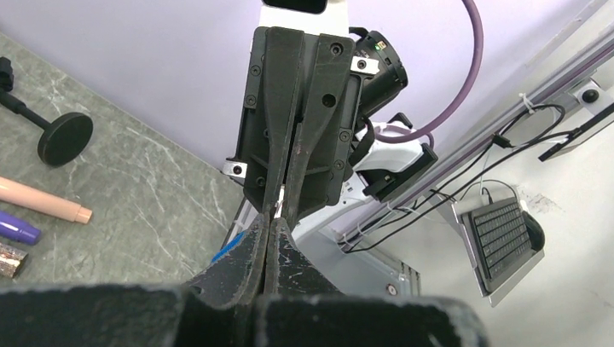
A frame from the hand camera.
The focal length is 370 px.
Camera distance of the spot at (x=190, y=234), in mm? Roughly 736 mm
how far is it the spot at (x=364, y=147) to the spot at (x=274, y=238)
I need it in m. Roughly 0.271 m
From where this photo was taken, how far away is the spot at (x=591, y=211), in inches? Roughly 41.1 in
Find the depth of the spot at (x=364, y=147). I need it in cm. Roughly 37.3 cm
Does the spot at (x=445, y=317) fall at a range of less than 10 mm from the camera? No
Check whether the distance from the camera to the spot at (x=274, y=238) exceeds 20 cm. No
